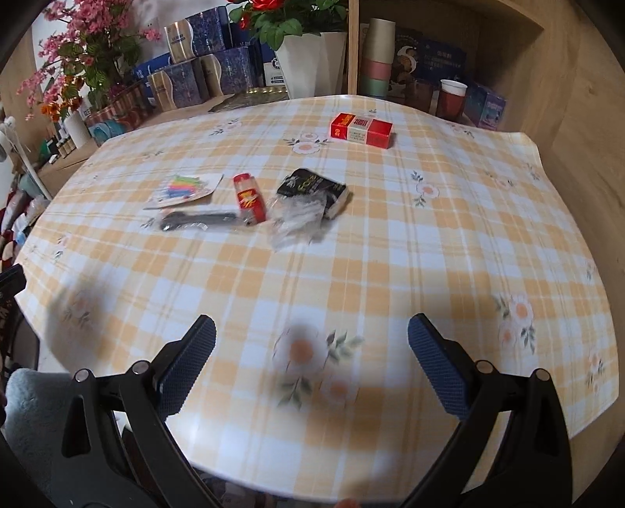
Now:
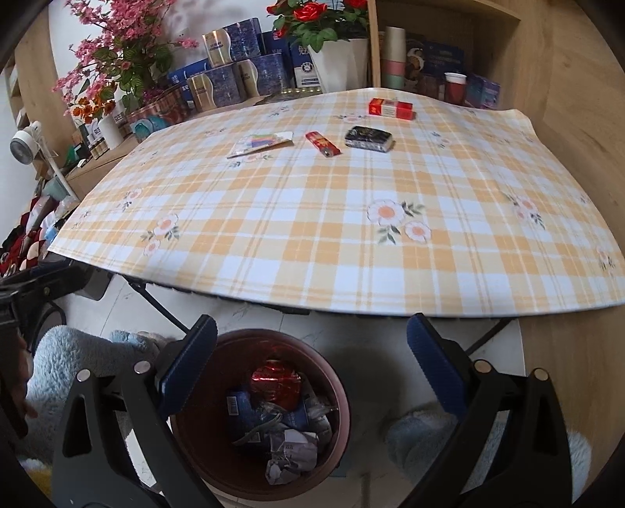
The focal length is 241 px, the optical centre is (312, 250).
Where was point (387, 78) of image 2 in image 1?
[367, 82]
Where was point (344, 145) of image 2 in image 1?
[277, 202]
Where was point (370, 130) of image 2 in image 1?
[314, 180]
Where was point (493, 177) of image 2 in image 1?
[486, 263]
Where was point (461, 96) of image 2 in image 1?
[458, 109]
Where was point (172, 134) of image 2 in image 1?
[119, 147]
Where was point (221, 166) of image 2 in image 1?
[135, 222]
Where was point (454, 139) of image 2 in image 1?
[441, 186]
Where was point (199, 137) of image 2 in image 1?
[135, 161]
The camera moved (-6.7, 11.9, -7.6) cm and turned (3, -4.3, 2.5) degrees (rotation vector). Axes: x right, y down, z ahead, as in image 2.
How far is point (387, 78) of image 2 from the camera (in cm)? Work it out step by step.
In image 1: (367, 82)
Lens distortion: too large to triangulate
Depth by eye ≈ 50.6 cm
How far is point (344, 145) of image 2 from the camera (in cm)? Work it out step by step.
In image 1: (277, 202)
Lens distortion: too large to triangulate
Depth by eye ≈ 33.6 cm
